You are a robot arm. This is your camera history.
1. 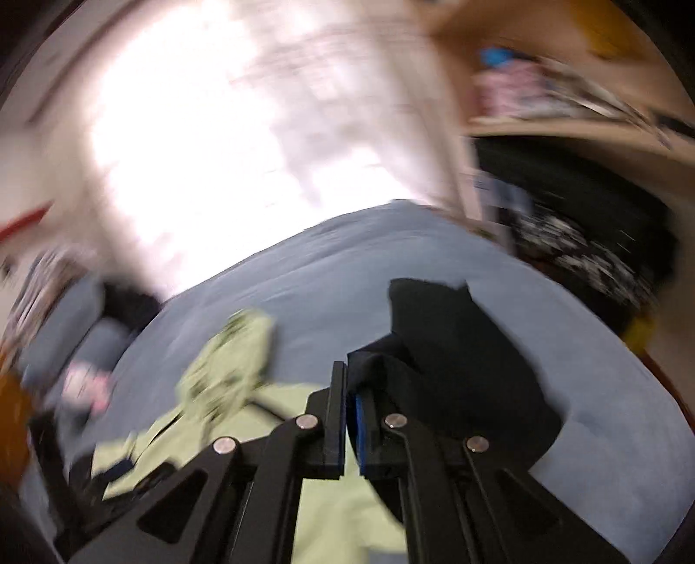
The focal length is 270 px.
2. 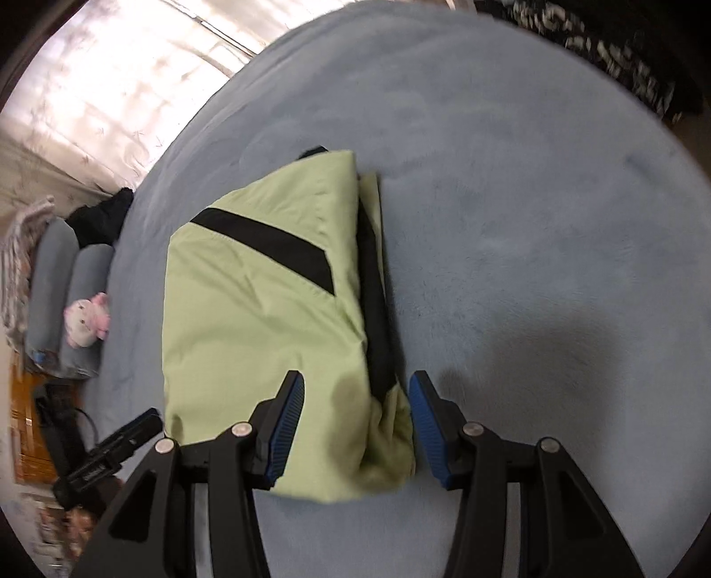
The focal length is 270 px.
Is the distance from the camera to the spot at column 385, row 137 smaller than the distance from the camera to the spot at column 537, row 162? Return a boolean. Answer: false
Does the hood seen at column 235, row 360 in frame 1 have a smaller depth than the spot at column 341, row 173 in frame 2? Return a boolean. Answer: false
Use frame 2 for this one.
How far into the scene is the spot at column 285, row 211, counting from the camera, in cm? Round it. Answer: 21 cm
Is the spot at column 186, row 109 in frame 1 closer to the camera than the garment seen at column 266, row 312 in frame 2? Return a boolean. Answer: false
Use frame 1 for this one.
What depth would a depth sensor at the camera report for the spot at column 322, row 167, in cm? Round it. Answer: 107 cm
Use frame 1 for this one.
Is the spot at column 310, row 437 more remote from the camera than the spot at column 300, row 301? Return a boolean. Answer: false
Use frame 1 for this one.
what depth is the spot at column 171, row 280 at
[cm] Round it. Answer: 125 cm
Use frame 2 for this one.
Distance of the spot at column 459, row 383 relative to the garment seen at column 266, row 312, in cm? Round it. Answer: 14 cm
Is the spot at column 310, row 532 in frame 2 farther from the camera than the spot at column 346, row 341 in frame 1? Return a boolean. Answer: false
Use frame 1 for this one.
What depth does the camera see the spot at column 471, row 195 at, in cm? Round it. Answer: 105 cm
